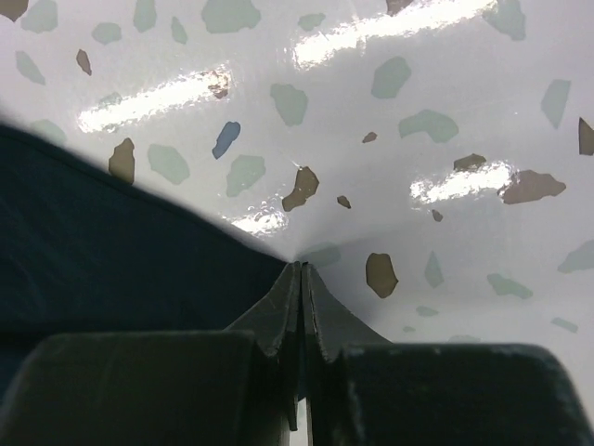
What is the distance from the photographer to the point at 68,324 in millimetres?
179

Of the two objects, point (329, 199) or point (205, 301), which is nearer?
point (329, 199)

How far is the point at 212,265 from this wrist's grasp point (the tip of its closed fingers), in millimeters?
39

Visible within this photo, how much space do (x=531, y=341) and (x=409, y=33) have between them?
0.13m

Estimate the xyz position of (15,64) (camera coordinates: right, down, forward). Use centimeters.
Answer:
(-11.1, -6.3, 13.9)

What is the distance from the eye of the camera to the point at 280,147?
135mm

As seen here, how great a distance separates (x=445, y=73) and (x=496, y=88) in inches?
0.65

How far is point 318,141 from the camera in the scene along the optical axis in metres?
0.13

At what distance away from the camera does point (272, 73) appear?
0.411 feet

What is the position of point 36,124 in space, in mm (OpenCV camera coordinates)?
(-109, -42, 147)

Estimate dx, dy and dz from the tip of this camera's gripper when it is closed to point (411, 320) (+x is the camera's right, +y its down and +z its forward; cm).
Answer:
(4.6, 2.0, 0.3)

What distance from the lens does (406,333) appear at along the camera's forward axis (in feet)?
0.51

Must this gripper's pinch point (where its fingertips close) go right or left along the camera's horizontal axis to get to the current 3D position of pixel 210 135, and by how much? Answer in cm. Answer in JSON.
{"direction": "left", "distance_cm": 3.4}

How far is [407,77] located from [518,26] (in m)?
0.03

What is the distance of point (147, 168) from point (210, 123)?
34mm

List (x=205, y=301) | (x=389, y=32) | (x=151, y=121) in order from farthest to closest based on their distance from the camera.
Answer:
(x=205, y=301), (x=151, y=121), (x=389, y=32)

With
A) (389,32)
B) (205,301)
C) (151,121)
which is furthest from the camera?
(205,301)

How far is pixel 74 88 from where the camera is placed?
139mm

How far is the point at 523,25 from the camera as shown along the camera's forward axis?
108 mm

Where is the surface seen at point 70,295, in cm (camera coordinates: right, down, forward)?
(-11.1, 3.1, 17.1)

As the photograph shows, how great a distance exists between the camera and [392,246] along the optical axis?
0.14 meters

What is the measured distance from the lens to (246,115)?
0.434 feet

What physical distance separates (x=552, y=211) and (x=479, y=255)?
0.03 meters

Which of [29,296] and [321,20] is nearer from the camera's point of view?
[321,20]

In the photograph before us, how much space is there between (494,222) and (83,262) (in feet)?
0.57

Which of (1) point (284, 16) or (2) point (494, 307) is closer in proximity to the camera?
(1) point (284, 16)

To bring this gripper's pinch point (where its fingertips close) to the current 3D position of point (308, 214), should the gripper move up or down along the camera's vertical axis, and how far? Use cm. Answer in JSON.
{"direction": "up", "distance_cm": 2.4}
